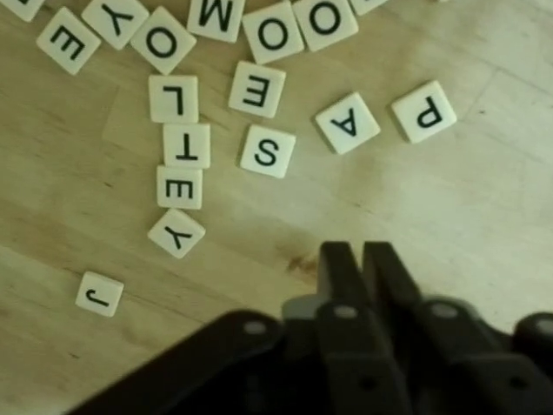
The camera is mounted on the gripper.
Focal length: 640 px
[request] What's the distance from my viewpoint to the letter tiles at (256, 89)? [cm] Tell me briefly.
[reply] Close to 24.3 centimetres.
[request] How much distance separates the camera from the spot at (374, 30)? [cm] Tell me briefly.
[reply] Close to 23.6 centimetres.
[request] What distance separates the tile at (347, 122) from the camera? [cm] Tell me briefly.
[reply] It's roughly 24.9 centimetres from the lens.
[request] Tell me the distance between the camera and the spot at (23, 168). [cm] Tell me briefly.
[reply] It's 26.6 centimetres away.
